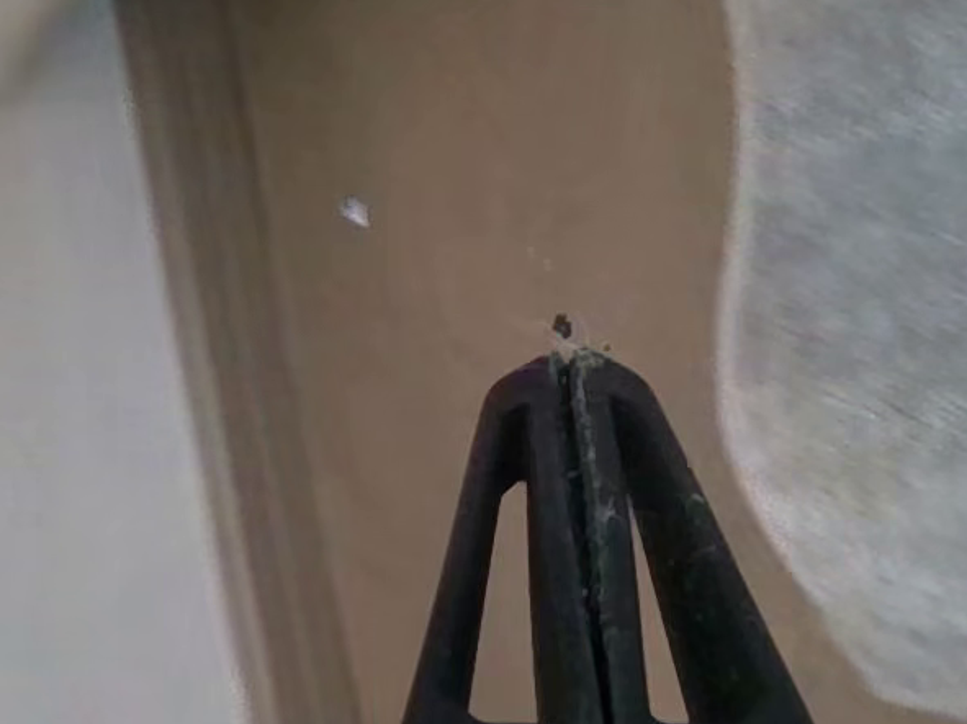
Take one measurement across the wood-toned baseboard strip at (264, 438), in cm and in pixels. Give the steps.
True span ≈ 6.1 cm
Endpoints: (202, 449), (300, 432)
Apparent span = √((300 − 202)² + (449 − 432)²) = 99 px
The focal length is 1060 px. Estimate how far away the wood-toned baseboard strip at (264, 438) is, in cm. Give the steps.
Depth = focal length × true span ÷ apparent span = 1060 × 6.1 ÷ 99 = 65.3 cm
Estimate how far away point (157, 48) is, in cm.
65.2
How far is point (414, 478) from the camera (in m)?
0.61
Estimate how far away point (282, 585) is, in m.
0.66
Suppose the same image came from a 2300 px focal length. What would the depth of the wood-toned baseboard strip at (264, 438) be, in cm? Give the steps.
Depth = focal length × true span ÷ apparent span = 2300 × 6.1 ÷ 99 = 141.7 cm
